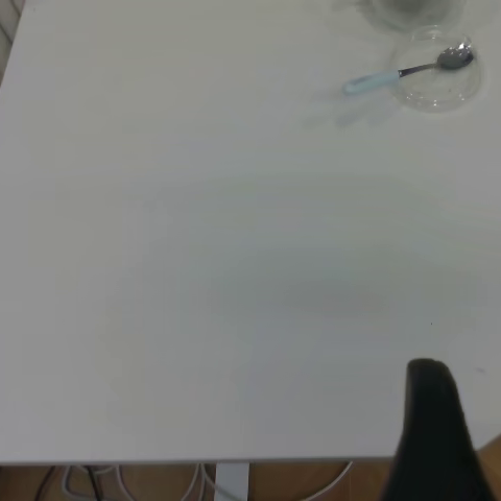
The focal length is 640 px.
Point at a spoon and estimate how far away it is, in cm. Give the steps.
Pixel: (453, 57)
Opposite edges: (346, 94), (472, 52)
Size in the image = √((472 − 346)² + (94 − 52)²) = 133 px
True size ≈ 12.4 cm
Distance from the camera = focal length × true size / size in the image = 640 × 12.4 / 133 = 59.7 cm
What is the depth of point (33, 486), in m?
1.10
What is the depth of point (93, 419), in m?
0.46
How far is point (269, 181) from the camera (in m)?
0.54
